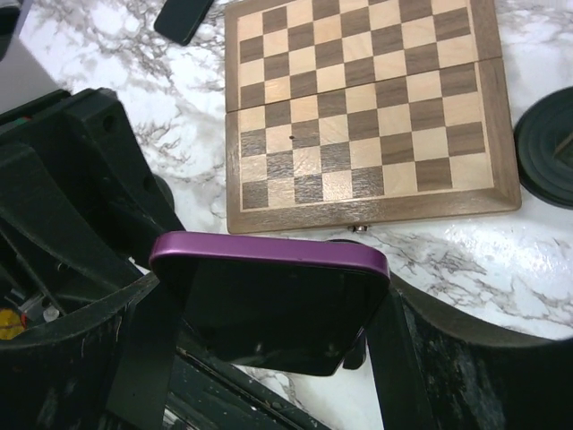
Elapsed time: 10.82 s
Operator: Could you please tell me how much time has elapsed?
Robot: The elapsed time is 10.82 s.
Operator: Estimate the distance that separates the phone at (269,304) and the point at (179,352). Reply in plain English.
Robot: The estimated distance from the point at (179,352) to the phone at (269,304) is 35.9 cm.
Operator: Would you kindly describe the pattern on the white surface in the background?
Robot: It has a marble-like pattern with grey veins.
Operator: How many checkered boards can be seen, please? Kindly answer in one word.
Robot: One
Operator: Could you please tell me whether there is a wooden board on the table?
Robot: Yes, there is.
